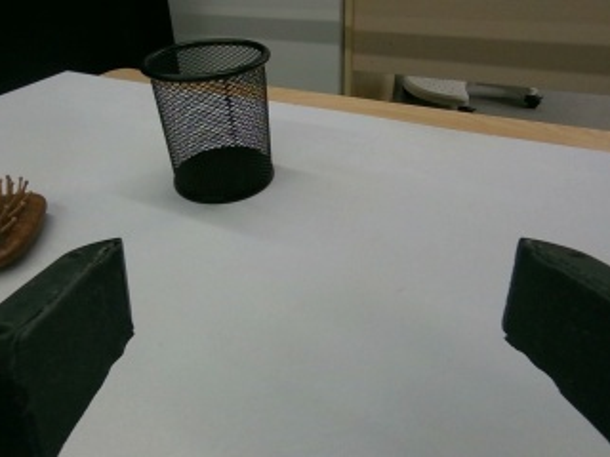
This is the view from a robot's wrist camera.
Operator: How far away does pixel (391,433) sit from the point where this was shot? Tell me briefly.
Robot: Seen from the camera, pixel (391,433) lies at a depth of 17.1 cm.
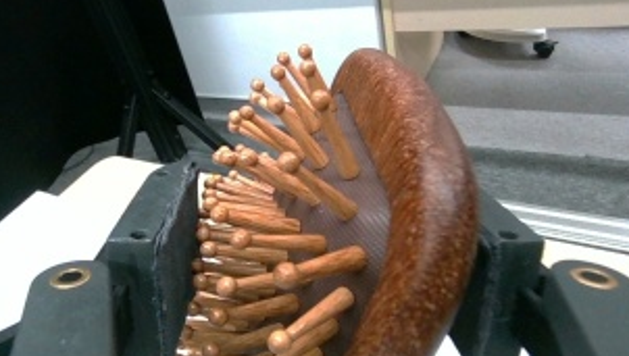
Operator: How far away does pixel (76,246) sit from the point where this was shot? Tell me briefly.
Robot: Seen from the camera, pixel (76,246) lies at a depth of 40.1 cm.
